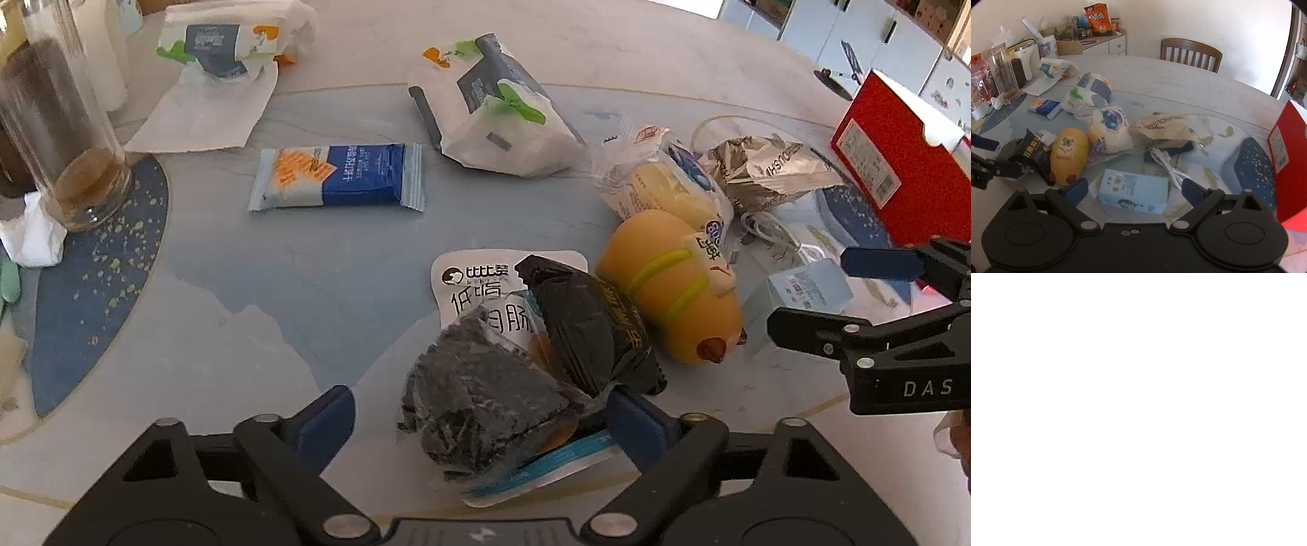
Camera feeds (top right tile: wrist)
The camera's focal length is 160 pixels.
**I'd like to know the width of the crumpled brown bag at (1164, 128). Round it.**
4 centimeters

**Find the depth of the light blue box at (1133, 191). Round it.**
15 centimeters

